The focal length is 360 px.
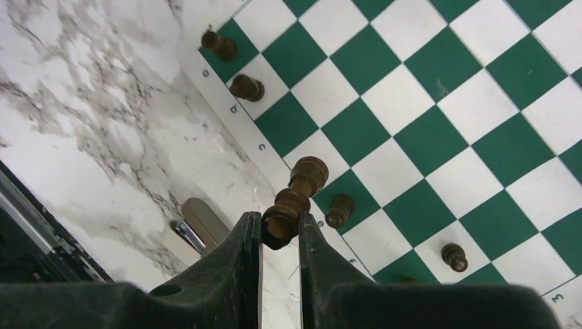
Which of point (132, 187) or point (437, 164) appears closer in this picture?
point (437, 164)

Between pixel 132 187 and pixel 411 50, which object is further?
pixel 132 187

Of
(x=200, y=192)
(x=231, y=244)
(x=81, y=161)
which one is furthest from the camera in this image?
(x=81, y=161)

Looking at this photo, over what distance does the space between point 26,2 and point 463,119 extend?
385mm

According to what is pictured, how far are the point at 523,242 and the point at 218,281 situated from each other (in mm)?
240

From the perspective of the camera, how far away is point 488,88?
0.786 feet

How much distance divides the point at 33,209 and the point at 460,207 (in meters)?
0.380

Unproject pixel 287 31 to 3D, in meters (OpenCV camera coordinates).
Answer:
(-0.002, -0.099, 0.271)

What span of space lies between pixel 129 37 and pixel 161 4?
1.54 inches

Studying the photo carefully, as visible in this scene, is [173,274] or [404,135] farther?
[173,274]

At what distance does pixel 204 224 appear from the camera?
0.273 meters

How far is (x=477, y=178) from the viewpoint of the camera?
0.244m

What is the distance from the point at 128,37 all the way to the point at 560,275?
373 millimetres

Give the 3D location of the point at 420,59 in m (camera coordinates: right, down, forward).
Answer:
(0.089, -0.072, 0.249)

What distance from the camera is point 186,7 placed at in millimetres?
290

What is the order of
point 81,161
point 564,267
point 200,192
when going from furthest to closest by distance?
point 81,161 → point 200,192 → point 564,267

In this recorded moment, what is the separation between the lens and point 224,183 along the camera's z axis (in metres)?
0.292

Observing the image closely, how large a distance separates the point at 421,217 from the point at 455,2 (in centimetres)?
14.8

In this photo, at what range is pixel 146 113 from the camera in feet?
1.003

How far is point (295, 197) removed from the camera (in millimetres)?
144

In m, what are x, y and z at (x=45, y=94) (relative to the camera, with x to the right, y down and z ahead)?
(-0.225, -0.064, 0.330)

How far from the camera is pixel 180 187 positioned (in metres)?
0.302

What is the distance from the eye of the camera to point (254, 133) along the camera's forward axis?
0.282 meters
